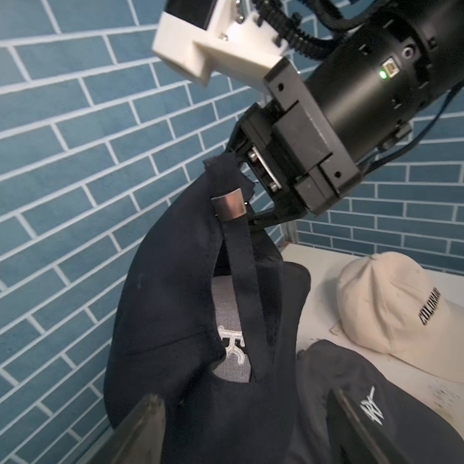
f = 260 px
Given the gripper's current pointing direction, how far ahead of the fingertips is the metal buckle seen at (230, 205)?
Around 81 millimeters forward.
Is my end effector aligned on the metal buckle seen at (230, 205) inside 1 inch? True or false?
False.
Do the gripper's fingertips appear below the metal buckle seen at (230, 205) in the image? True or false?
True.
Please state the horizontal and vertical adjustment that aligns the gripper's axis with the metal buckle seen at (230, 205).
You'd move 8 millimeters left and 41 millimeters up.
